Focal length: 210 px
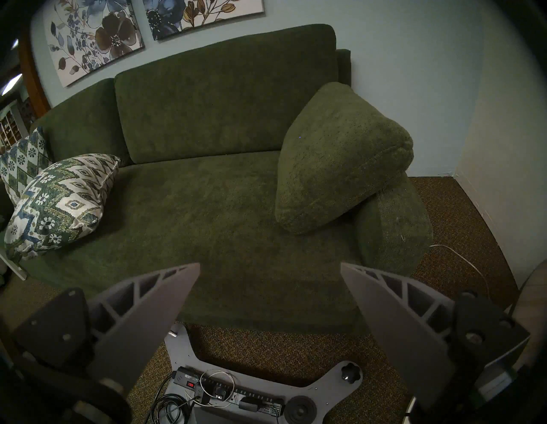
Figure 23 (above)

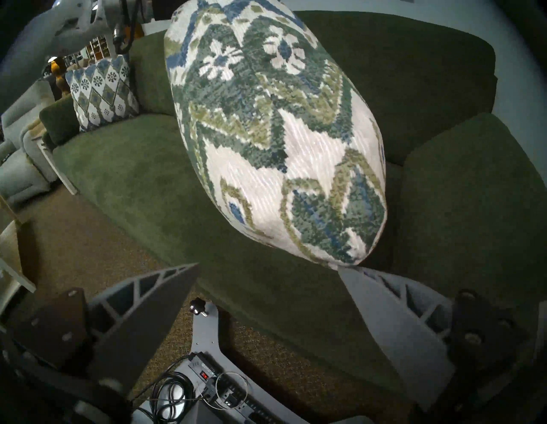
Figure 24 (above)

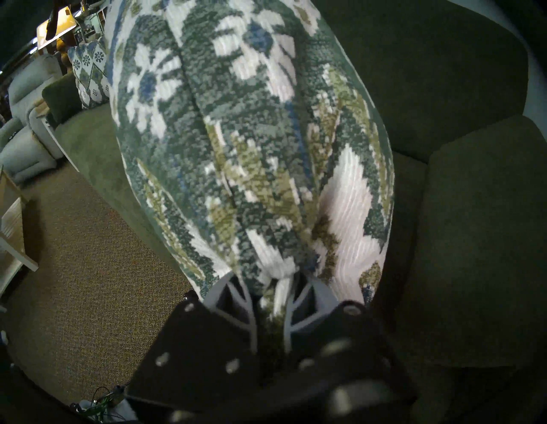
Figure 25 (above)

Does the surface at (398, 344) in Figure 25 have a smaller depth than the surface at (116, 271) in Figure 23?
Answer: yep
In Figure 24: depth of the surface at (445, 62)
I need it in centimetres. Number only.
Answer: 43.5
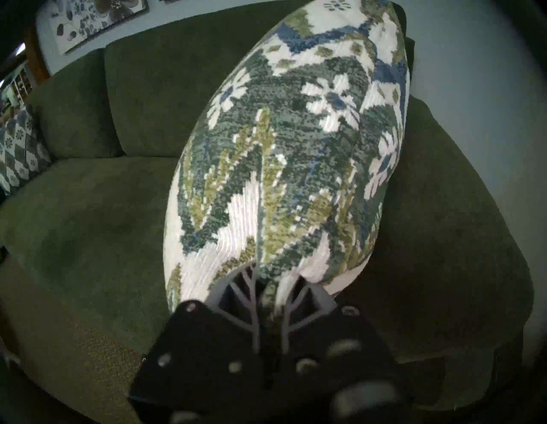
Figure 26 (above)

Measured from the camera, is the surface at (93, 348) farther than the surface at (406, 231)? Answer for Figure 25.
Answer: yep
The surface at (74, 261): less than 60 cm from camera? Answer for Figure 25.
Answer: nope
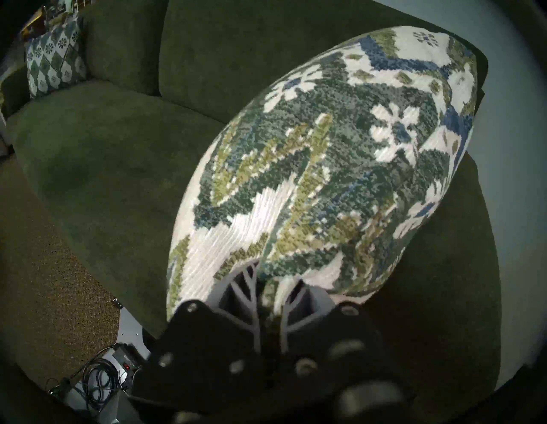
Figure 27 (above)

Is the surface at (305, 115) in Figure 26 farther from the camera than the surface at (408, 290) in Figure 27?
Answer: nope
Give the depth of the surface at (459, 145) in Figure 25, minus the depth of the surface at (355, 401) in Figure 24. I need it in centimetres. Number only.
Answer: -22.6
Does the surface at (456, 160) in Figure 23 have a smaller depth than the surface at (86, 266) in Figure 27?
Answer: nope
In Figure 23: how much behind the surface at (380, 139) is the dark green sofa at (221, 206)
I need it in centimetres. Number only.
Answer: 29.0
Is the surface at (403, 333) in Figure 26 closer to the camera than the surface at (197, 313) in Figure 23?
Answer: yep
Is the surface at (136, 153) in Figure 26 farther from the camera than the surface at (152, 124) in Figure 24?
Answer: nope
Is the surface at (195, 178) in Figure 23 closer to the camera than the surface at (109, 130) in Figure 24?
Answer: yep
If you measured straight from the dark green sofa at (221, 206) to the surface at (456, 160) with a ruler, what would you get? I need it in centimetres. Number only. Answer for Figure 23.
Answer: 158.3
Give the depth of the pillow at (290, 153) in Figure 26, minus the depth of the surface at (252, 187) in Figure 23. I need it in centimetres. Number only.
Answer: -54.4
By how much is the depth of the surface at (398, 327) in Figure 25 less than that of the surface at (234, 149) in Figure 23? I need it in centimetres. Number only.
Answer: 62.0
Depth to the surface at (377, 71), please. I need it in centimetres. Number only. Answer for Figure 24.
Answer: 53.6
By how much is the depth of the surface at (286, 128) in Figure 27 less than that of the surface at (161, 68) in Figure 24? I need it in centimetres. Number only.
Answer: 81.9
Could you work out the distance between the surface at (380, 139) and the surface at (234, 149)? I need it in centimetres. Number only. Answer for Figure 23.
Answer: 65.1
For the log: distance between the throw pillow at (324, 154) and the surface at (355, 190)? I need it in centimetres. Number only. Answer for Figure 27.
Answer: 2.3
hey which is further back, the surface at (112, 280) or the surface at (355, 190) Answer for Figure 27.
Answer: surface at (112, 280)
